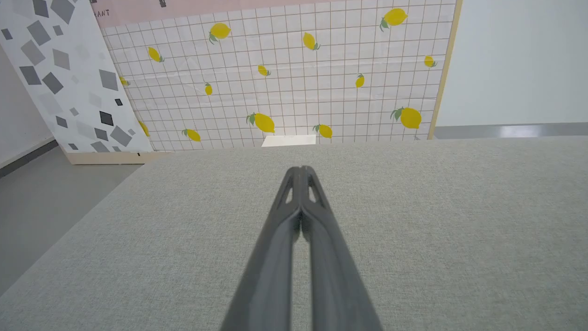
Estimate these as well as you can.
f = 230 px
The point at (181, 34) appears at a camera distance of 31.9 in.
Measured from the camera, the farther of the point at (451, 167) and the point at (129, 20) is the point at (129, 20).
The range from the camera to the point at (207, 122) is 39.6 in.
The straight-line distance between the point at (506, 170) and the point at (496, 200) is 3.3 in.
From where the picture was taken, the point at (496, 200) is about 10.8 in away.
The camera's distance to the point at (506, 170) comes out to 12.7 in.
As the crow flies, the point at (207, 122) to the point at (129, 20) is 18.2 in.
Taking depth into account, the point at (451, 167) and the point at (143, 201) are 18.5 in apart.
